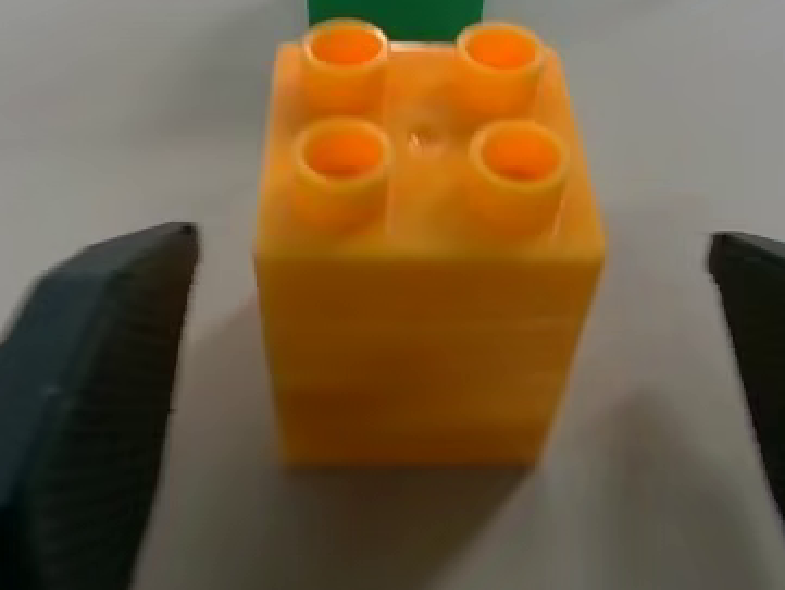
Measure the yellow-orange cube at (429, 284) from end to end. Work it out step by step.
Physical span ≈ 4.9 cm
Edge pixels: (429, 46), (429, 462)
Apparent span = 462 − 46 = 416 px
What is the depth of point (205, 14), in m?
0.173
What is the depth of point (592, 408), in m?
0.107
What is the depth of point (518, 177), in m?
0.084
